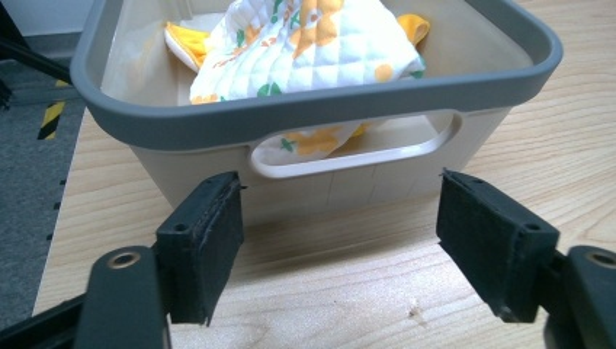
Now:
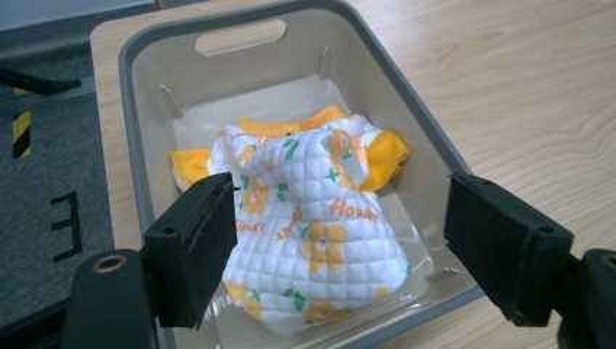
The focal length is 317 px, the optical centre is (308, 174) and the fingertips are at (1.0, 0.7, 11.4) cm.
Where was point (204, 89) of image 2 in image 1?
out of view
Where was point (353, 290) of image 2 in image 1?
[347, 71]
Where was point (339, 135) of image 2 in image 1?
out of view
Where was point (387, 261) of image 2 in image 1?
[392, 31]
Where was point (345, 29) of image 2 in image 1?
out of view
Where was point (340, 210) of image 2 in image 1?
out of view
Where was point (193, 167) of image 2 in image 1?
[190, 42]
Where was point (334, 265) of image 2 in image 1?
[325, 40]
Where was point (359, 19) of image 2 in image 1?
out of view
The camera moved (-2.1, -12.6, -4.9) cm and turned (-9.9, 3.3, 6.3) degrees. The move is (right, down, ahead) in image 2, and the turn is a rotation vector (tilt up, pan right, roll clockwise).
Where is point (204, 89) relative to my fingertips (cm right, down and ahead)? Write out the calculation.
Match in image 1: out of view, so can't triangulate
Depth by eye: about 31.0 cm
Right of the camera: about -10.3 cm
Down from the camera: about -8.4 cm
From the fingertips = (right, down, depth) - fingertips = (-10.3, -8.4, 31.0) - (1.0, 0.7, 11.4) = (-11.3, -9.1, 19.6) cm
Between the fingers? no
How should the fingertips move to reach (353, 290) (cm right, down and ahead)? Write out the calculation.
Match in image 1: (347, 71)
Lens distortion: small
With the camera's turn undone = (347, 71) rotated by (9.9, -3.3, -6.3) degrees = (315, 4)
Shift in y = 4 - 290 = -286 px
Pixels from centre = 4 - 174 = -170 px
Depth = (focal length * move down - pixels from centre * move ahead) / shift = (317 * (-12.6) - (-170) * (-4.9)) / (-286) = (-3994.2 - 833) / (-286) = -4827.2 / (-286) = 16.9 cm
Right of the camera = (x - centre x) * depth / focal length = (353 - 308) * 16.9 / 317 = 2.4 cm
Down from the camera = (y - centre y) * depth / focal length = (290 - 174) * 16.9 / 317 = 6.2 cm
From the fingertips = (right, down, depth) - fingertips = (2.4, 6.2, 16.9) - (1.0, 0.7, 11.4) = (1.4, 5.5, 5.5) cm
Between the fingers? no
